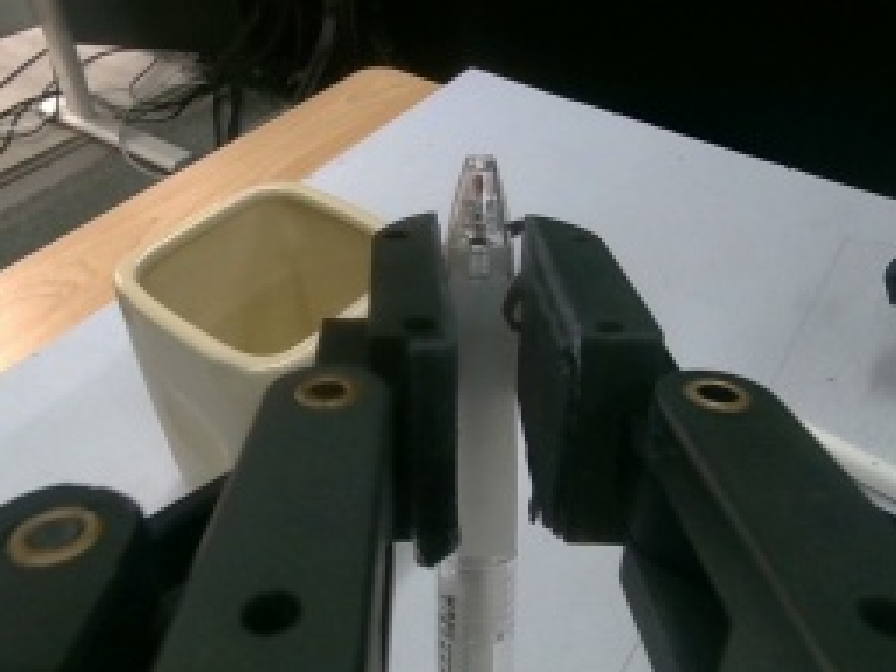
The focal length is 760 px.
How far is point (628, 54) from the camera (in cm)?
125.3
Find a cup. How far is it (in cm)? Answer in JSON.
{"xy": [236, 309], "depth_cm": 28.9}
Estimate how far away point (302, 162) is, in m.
0.536
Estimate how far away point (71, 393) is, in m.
0.348
